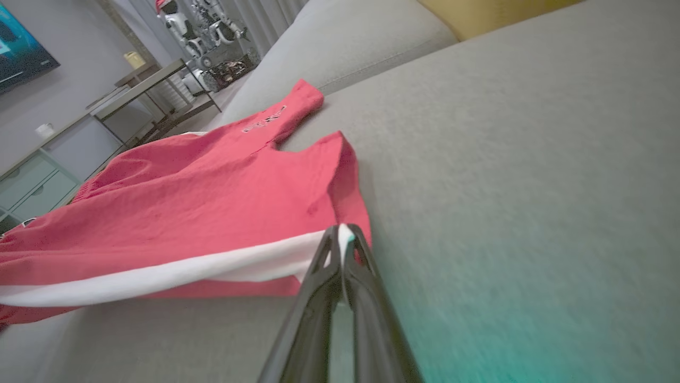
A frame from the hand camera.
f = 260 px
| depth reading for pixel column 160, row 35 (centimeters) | 319.3 |
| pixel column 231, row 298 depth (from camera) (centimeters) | 15.8 |
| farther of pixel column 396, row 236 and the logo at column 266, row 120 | logo at column 266, row 120 |
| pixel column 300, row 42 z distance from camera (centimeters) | 72.1 |
